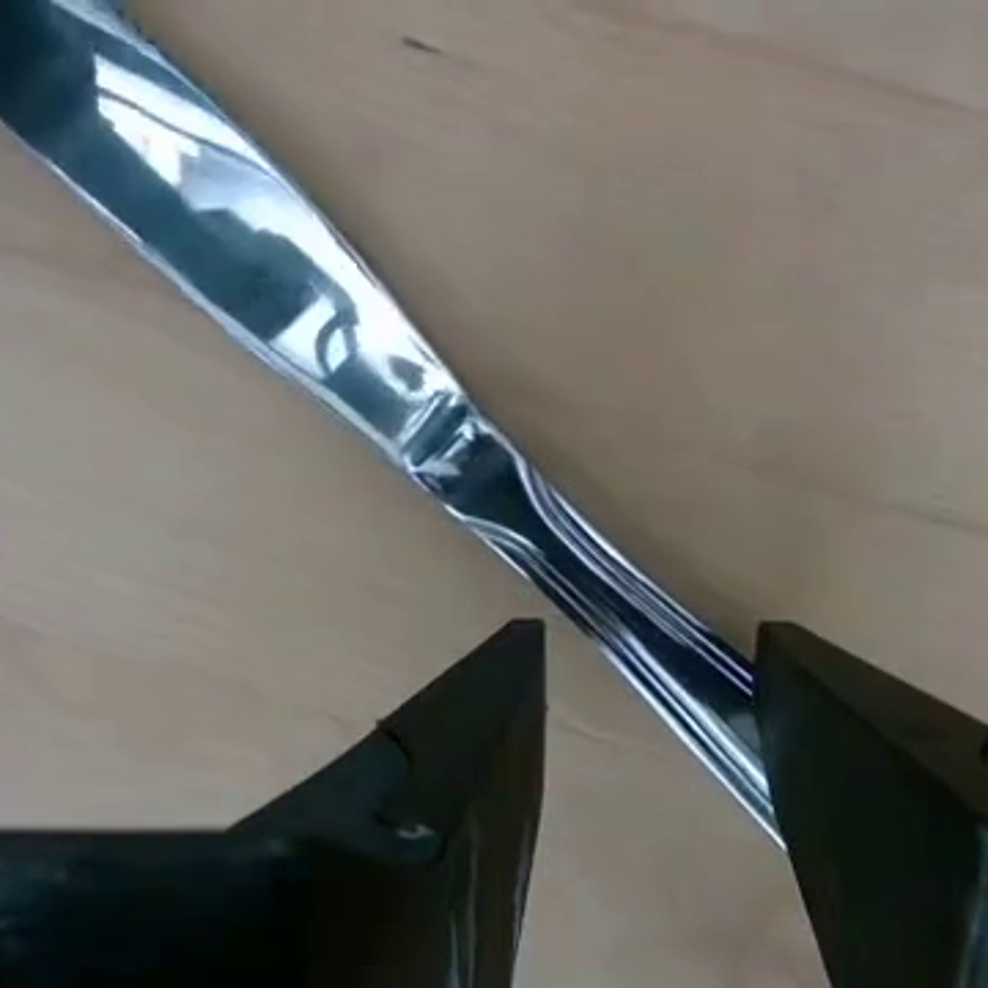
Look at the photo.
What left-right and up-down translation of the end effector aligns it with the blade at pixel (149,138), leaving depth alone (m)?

0.056 m to the left, 0.060 m up.

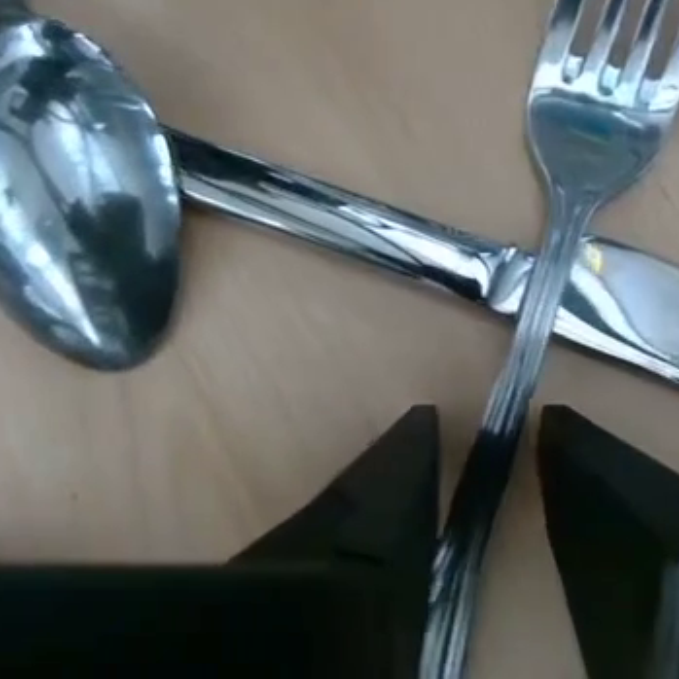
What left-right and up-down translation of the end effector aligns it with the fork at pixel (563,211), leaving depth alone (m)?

0.011 m to the right, 0.038 m up.

